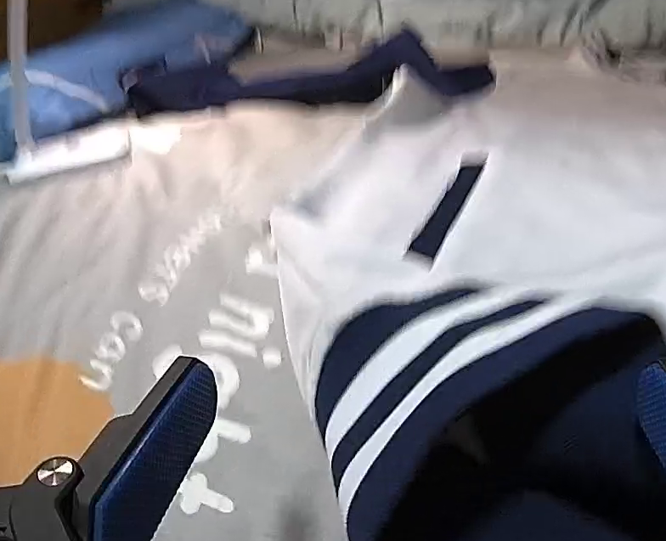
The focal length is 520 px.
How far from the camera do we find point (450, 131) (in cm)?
40.3

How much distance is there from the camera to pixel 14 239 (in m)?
0.320

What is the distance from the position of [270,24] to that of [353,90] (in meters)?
0.514

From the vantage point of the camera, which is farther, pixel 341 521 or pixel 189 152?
pixel 189 152

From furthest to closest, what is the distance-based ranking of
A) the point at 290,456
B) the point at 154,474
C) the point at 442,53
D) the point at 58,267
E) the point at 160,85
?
1. the point at 442,53
2. the point at 160,85
3. the point at 58,267
4. the point at 290,456
5. the point at 154,474

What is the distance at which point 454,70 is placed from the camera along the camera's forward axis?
0.594 meters

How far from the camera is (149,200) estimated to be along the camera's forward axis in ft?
1.152

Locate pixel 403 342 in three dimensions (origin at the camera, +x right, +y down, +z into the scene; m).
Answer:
(0.019, 0.020, 0.141)

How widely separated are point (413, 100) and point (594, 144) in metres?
0.163

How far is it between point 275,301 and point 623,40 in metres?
0.707

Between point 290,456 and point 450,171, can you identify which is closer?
point 290,456

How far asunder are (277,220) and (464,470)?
0.426 feet

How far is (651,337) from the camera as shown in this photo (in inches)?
5.12

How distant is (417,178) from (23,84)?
0.389m

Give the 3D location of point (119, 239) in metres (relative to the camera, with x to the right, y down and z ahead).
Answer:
(-0.133, -0.016, 0.304)

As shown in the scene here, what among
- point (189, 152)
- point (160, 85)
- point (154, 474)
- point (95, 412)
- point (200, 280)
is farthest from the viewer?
point (160, 85)

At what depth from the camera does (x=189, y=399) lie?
0.349ft

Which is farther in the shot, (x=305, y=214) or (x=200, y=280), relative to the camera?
(x=305, y=214)

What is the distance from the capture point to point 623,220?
24.9 cm

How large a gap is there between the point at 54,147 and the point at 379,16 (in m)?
0.576

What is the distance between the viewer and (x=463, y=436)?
14.4 cm

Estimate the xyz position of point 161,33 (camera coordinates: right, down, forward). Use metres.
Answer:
(-0.273, -0.345, 0.705)

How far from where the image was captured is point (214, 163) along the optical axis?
0.403m
